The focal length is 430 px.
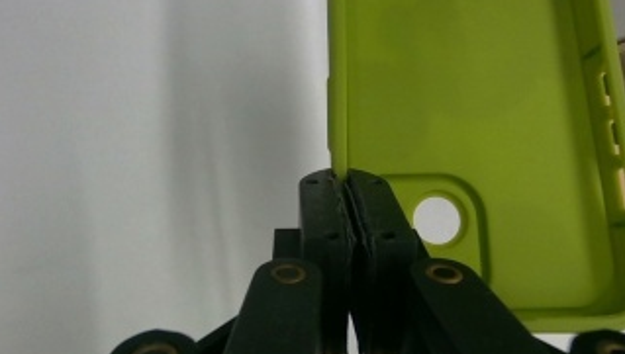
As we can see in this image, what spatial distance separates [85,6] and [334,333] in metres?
0.161

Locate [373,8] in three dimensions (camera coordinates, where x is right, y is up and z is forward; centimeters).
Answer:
(1.5, 4.3, 10.8)

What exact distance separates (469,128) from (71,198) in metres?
0.137

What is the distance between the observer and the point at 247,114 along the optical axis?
19.6cm

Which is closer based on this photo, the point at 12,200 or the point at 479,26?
the point at 479,26

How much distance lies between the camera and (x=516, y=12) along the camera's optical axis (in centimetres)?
10.8

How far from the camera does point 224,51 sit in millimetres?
194

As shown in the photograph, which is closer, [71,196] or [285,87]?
[71,196]

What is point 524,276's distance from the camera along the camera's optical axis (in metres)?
0.096

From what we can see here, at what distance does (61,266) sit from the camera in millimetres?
148

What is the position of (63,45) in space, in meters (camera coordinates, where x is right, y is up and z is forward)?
(-0.095, 0.050, 0.159)

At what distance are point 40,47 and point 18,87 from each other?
0.017m

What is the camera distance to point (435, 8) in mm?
108

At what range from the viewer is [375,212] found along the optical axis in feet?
0.268

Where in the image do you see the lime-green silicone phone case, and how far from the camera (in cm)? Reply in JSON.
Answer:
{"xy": [477, 92], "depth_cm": 10.3}

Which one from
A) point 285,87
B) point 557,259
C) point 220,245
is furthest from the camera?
point 285,87

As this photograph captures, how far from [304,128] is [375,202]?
131 millimetres

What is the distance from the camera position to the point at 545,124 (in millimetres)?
102
